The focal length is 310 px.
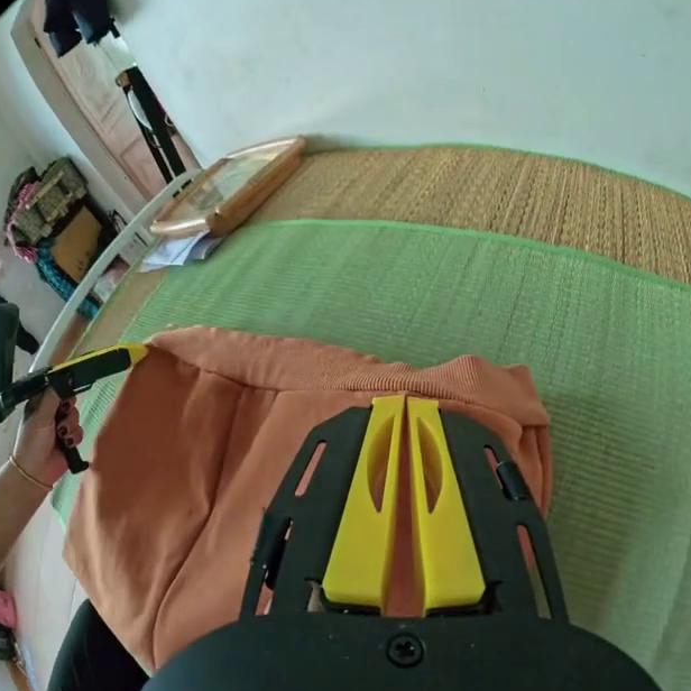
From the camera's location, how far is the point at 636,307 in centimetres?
27.8

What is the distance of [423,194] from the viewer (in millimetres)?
525

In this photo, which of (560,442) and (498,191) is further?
(498,191)

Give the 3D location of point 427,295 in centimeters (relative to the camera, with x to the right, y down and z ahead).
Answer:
(10.3, -6.6, 39.4)

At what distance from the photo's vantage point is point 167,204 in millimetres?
871

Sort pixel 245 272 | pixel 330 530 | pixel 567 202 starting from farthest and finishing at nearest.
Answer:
pixel 245 272 → pixel 567 202 → pixel 330 530

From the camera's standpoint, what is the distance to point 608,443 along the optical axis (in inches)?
8.61

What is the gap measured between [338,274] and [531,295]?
10.75 inches

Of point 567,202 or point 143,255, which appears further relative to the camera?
point 143,255

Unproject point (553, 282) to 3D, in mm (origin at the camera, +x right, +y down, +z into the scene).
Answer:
(255, -91, 339)

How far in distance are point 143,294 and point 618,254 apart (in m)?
0.993

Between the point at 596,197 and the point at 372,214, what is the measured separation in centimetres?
38.6

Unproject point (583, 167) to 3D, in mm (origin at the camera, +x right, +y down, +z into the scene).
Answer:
(427, -372, 448)

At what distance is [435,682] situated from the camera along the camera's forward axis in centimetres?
2.9

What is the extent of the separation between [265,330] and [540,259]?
0.397 meters

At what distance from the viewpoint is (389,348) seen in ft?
1.213

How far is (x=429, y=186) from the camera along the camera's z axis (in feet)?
1.751

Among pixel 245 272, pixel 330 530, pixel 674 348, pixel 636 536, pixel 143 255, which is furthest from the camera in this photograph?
pixel 143 255

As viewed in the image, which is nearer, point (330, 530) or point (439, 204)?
point (330, 530)

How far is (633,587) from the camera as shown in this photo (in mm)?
136

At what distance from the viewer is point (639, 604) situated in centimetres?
12.4

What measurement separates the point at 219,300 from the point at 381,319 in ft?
1.078

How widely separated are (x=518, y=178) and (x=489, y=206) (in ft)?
0.356
